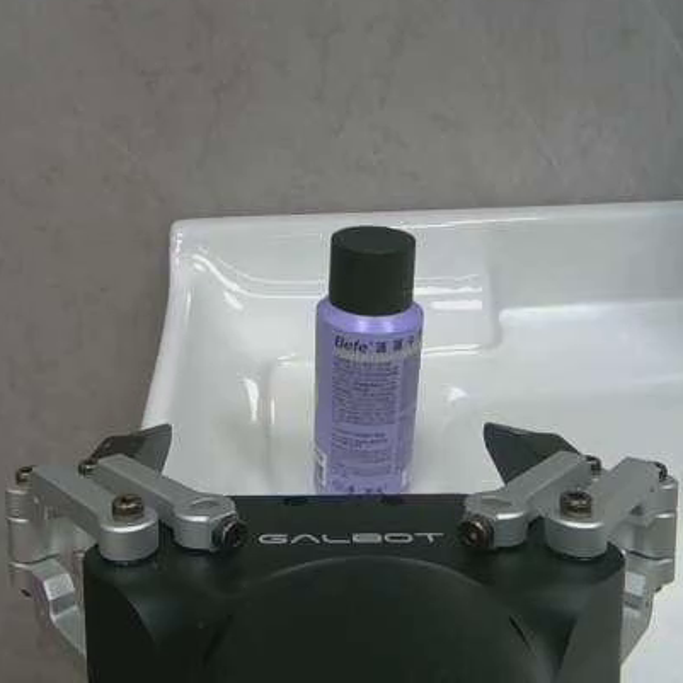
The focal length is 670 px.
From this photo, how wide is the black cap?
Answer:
32 millimetres
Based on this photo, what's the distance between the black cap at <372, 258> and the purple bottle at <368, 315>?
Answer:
24 millimetres
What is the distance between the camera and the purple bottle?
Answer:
264 millimetres
